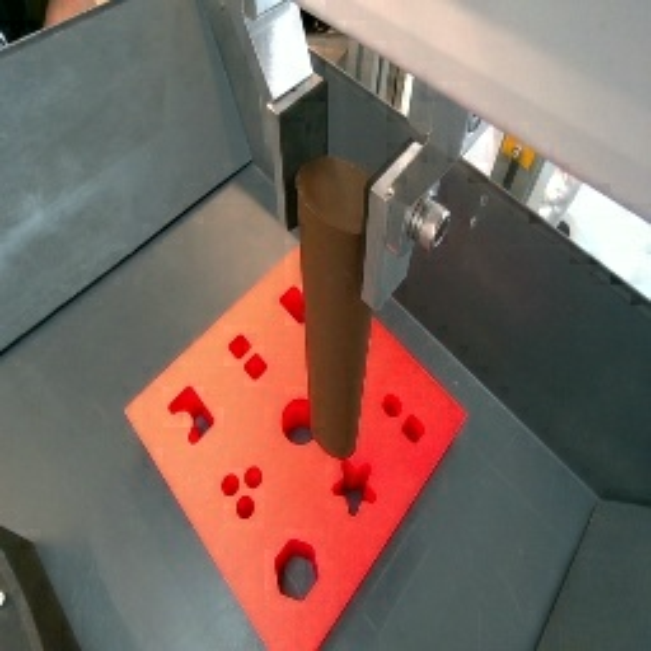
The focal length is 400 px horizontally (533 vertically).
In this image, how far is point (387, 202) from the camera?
0.108m

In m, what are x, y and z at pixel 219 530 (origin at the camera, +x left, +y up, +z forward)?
(0.081, -0.126, 0.324)

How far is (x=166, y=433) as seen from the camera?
358 mm

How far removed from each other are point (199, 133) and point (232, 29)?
11.3 cm

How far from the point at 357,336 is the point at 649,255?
0.464 m

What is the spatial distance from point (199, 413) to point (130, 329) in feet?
0.428

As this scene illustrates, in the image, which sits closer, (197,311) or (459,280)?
(459,280)

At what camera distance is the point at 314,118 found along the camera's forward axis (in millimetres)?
139

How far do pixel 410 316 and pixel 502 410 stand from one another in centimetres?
12.9

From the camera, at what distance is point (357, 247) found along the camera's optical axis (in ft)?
0.440

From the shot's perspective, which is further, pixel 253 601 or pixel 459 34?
pixel 253 601

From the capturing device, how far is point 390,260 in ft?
0.415

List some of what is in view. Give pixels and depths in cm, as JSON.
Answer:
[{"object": "peg", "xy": [339, 319], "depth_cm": 15.8}]

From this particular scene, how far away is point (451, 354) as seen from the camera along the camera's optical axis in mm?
462

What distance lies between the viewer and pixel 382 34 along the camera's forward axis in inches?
3.08

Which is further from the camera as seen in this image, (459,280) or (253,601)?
(459,280)

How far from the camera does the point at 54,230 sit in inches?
18.36

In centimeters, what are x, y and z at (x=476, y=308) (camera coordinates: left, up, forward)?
(-17.0, 1.3, 42.5)
